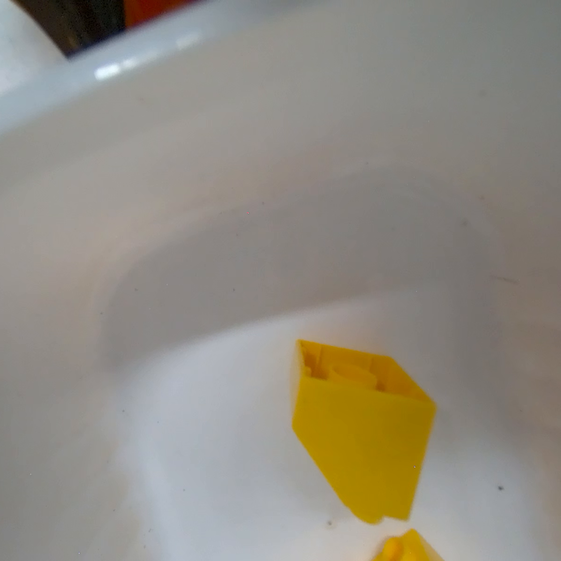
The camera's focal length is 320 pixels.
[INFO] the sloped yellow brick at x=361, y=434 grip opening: 3.1 cm
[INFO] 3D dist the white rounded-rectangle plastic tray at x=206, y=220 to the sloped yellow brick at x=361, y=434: 7.2 cm
